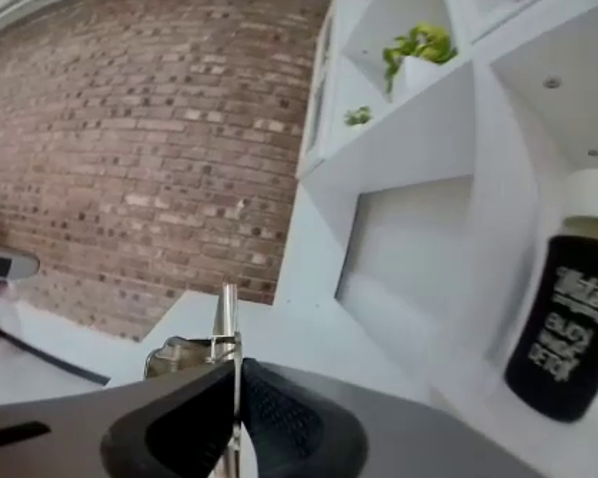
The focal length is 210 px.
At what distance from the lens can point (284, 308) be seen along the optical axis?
0.821 meters

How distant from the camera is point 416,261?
1.790 ft

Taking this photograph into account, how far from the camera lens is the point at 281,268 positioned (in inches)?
31.79

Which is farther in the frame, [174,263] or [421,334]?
[174,263]

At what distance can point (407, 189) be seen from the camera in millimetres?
616

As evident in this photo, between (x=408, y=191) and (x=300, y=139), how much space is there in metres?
0.510

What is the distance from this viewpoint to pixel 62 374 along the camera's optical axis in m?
0.635

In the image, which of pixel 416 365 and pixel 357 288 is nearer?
pixel 416 365

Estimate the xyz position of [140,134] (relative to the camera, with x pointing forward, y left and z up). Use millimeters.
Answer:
(736, 666, 482)

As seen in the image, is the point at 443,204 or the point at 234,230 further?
the point at 234,230

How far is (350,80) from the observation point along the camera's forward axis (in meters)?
0.509

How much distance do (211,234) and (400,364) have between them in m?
0.801

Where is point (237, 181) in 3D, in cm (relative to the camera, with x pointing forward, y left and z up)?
(86.1, 24.8, 24.2)

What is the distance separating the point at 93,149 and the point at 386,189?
1.245 meters

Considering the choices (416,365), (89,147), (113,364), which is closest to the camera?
(416,365)

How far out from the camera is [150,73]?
708mm

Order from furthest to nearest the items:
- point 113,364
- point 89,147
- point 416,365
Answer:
point 113,364
point 89,147
point 416,365

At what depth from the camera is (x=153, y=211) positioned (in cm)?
78.8

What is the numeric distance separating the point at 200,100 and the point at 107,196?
0.605m

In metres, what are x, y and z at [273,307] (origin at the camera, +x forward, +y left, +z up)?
(0.817, 0.094, -0.269)

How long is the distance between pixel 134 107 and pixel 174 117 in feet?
0.703

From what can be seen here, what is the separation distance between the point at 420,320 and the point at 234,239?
2.353 ft

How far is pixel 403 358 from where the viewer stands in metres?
0.489
